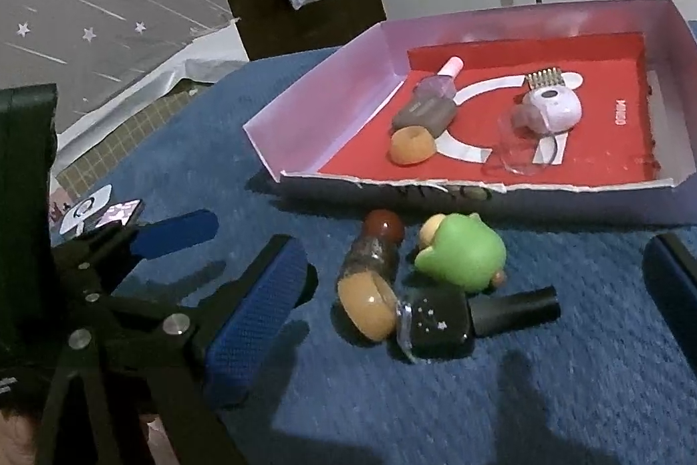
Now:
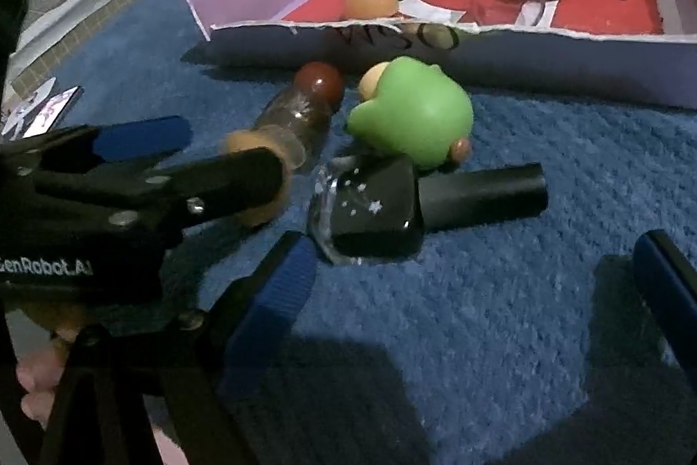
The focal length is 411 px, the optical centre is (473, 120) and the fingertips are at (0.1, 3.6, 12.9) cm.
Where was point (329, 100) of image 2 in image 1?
[395, 240]
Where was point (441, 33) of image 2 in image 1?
[477, 191]
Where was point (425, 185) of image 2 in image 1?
[475, 307]
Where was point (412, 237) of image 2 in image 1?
[468, 343]
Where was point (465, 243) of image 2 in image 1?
[504, 344]
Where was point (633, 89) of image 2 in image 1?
[627, 217]
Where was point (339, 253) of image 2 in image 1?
[417, 356]
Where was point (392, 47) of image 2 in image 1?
[440, 200]
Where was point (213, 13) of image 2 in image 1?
[276, 155]
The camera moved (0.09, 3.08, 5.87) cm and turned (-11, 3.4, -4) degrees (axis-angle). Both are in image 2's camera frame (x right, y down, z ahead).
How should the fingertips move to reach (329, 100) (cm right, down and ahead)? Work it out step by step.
Match in image 1: (395, 240)
Lens distortion: too large to triangulate
Estimated depth ~ 17.6 cm
Right of the camera ~ -6.4 cm
Down from the camera ~ -0.9 cm
From the fingertips = (right, down, depth) - fingertips = (-6.4, -0.9, 17.6) - (0.1, 3.6, 12.9) = (-6.5, -4.5, 4.7) cm
Would the fingertips close on that exact spot? no
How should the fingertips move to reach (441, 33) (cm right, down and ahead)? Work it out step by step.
Match in image 1: (477, 191)
Lens distortion: small
With the camera's turn undone = (477, 191) rotated by (11, -3.4, 4) degrees = (450, 111)
Disparity in y = 111 - 33 = 78 px
Pixels from centre = 111 - 120 = -9 px
Depth = (focal length * move down - pixels from centre * move ahead) / disparity = (411 * 3.08 - (-9) * 5.87) / 78 = (1265.88 - (-52.83)) / 78 = 1318.71 / 78 = 16.9 cm
Right of the camera = (x - centre x) * depth / focal length = (441 - 473) * 16.9 / 411 = -1.3 cm
Down from the camera = (y - centre y) * depth / focal length = (33 - 120) * 16.9 / 411 = -3.6 cm
From the fingertips = (right, down, depth) - fingertips = (-1.3, -3.6, 16.9) - (0.1, 3.6, 12.9) = (-1.4, -7.2, 4.0) cm
Would the fingertips close on that exact spot? no
